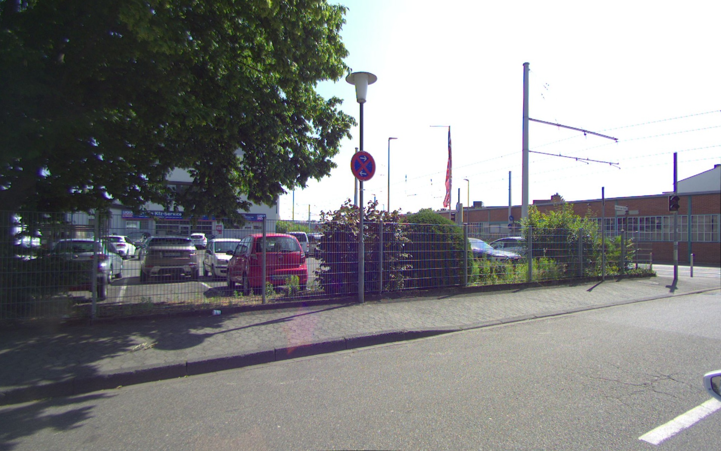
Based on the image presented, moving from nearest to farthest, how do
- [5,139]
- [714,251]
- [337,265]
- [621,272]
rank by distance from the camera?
[5,139]
[337,265]
[621,272]
[714,251]

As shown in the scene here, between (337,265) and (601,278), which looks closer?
(337,265)

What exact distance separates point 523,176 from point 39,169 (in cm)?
1800

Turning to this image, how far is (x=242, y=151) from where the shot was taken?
8295 millimetres

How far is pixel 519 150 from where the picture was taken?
59.9 feet

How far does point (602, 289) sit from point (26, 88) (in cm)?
1236

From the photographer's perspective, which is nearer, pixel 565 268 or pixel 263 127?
pixel 263 127

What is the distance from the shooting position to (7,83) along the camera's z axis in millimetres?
4287

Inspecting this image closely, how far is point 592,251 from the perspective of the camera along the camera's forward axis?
1372 centimetres

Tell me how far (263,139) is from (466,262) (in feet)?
19.7

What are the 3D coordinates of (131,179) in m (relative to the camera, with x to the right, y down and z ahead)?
(-4.18, -0.84, 6.66)

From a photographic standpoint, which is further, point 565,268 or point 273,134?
point 565,268

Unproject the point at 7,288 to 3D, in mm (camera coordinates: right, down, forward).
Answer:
(-5743, 924, 5963)

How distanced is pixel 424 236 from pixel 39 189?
763cm

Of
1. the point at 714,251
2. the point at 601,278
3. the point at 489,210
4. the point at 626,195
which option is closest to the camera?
the point at 601,278

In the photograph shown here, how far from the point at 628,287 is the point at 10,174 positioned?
14.3 metres

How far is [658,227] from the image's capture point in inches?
1202

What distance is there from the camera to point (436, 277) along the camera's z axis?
9249 millimetres

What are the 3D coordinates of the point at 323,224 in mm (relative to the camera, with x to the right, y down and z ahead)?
(-977, -92, 9055)

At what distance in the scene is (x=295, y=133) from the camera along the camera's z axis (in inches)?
312

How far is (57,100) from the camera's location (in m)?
6.38

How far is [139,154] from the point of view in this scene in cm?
873

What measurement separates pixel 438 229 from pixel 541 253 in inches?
216
